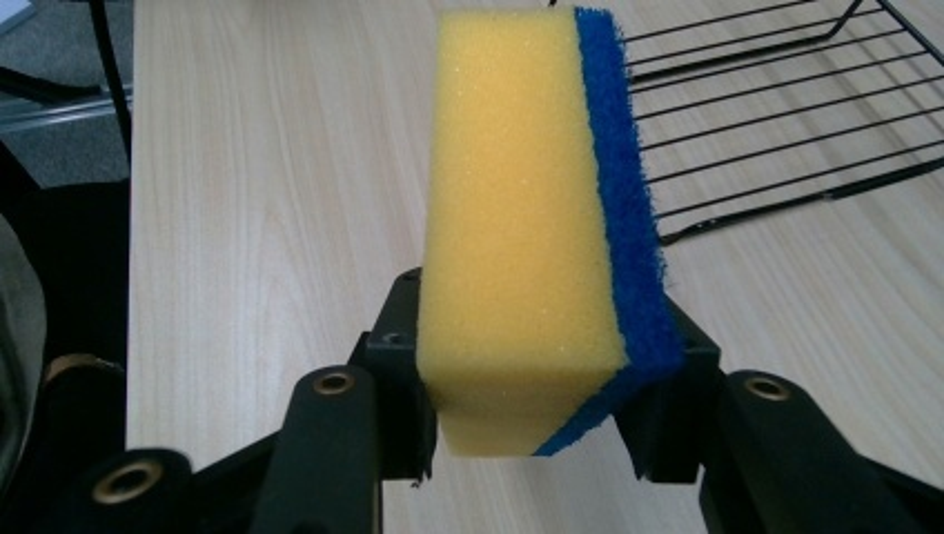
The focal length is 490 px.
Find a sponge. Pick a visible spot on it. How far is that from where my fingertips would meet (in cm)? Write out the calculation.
Where the fingertips would meet: at (509, 294), depth ≈ 11.2 cm
Sponge: at (548, 339), depth ≈ 6.1 cm
Ahead = object depth − fingertip depth = 6.1 − 11.2 = -5.1 cm
Right of the fingertips ≈ 0.1 cm
Down from the fingertips ≈ 0.3 cm
Distance = √(ahead² + right² + down²) = √((-5.1)² + 0.1² + 0.3²) = 5.1 cm
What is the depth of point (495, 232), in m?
0.07
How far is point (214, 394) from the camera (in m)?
0.21
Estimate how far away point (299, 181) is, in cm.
26.0
